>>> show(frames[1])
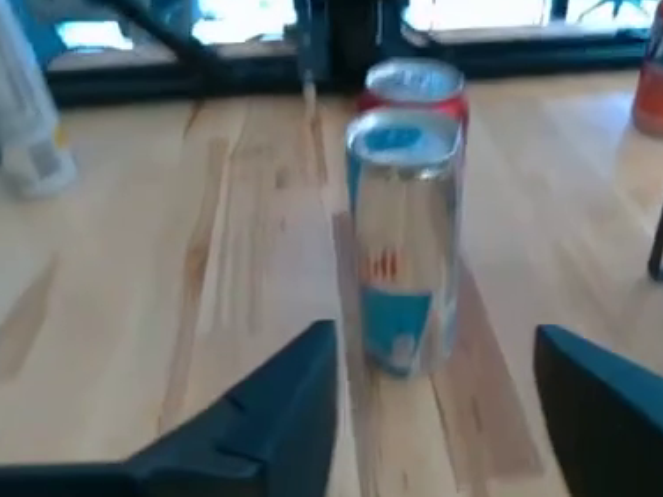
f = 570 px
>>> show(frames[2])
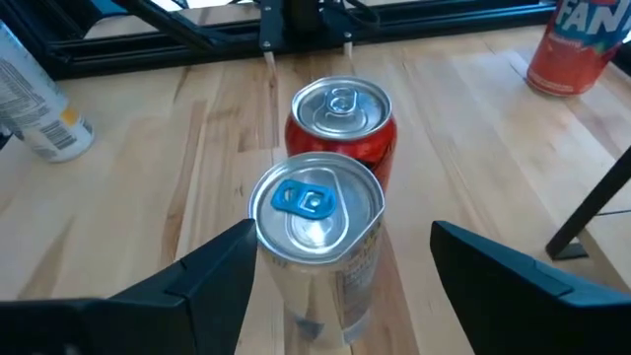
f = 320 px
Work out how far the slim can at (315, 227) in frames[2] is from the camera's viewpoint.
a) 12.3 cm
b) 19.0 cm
a
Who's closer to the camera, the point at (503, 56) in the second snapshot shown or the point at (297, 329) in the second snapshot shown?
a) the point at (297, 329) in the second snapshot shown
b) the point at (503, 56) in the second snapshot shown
a
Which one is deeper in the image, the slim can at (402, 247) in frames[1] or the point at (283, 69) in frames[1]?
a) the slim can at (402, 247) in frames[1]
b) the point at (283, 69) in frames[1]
b
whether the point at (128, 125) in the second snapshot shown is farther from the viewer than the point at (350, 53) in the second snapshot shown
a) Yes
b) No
b
